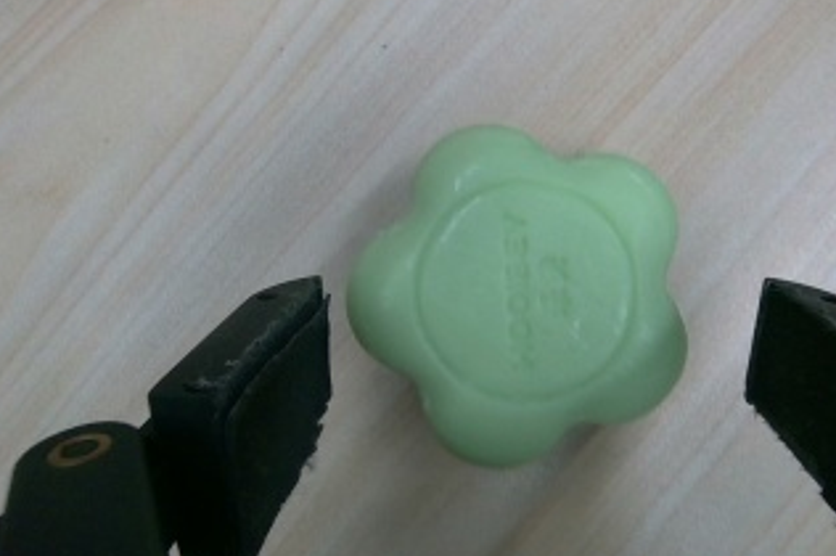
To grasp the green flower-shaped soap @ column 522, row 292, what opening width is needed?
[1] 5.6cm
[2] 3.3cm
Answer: [1]
